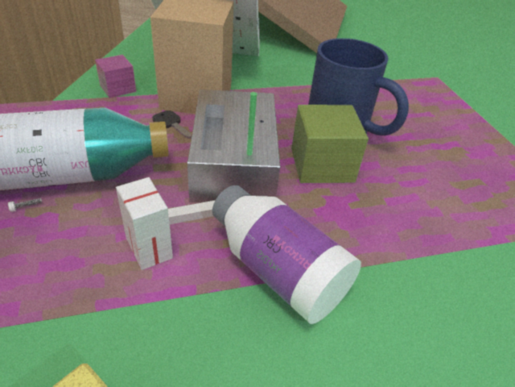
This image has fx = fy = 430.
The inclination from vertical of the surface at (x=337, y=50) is 0°.
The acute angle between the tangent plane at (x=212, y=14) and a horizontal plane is 0°.
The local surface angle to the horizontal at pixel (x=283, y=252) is 39°.
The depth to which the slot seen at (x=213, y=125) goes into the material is 13 mm.
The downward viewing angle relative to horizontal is 42°.
